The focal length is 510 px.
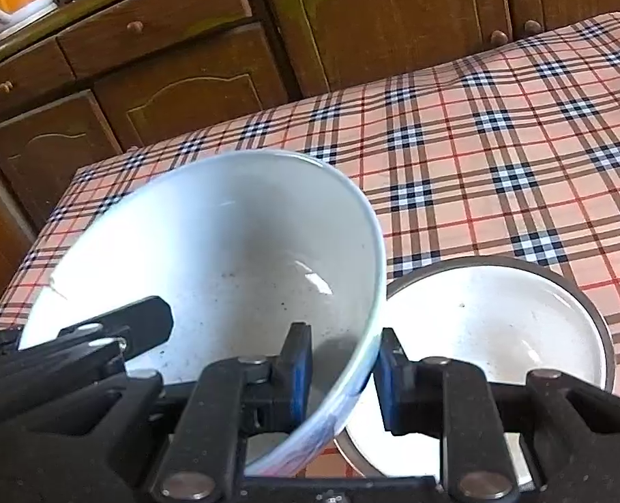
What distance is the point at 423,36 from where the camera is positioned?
741 millimetres

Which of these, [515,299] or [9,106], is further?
[9,106]

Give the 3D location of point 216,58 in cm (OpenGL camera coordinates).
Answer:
(-16.5, 33.1, -82.5)

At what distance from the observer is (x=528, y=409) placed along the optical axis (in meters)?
0.085

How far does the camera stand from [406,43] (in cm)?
75.4

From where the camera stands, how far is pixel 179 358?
0.180m

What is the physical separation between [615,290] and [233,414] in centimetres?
33.9

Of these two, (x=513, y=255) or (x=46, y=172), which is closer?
(x=513, y=255)

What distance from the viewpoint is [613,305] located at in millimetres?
314

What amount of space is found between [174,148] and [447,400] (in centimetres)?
69.5

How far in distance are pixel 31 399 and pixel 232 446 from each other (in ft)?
0.185

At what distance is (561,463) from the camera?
0.065 meters

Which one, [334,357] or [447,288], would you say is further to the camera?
[447,288]

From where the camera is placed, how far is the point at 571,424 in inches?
2.68

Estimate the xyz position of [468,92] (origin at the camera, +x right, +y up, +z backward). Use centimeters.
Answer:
(19.1, 19.1, -57.3)

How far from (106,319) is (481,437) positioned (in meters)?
0.118

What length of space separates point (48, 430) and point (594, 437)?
0.085m

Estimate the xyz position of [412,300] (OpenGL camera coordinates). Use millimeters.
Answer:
(67, -32, -329)

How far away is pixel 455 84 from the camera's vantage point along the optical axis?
1.940 feet

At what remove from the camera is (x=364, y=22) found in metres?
0.741

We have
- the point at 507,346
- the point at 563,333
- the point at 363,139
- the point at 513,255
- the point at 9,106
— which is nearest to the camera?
the point at 563,333

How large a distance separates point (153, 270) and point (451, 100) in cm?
48.7

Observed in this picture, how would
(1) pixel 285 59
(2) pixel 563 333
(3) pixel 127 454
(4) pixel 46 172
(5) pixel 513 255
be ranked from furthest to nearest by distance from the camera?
(4) pixel 46 172 → (1) pixel 285 59 → (5) pixel 513 255 → (2) pixel 563 333 → (3) pixel 127 454
